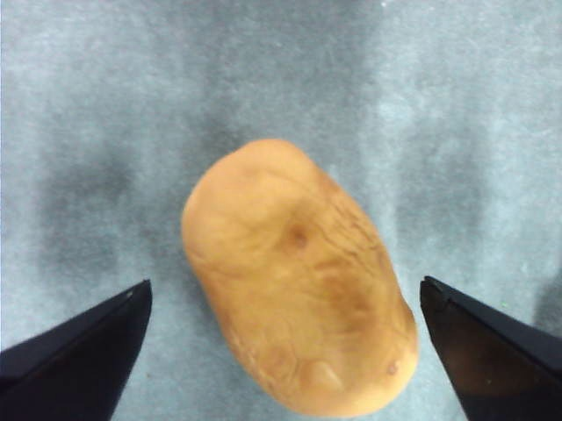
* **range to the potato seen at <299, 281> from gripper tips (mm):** 23
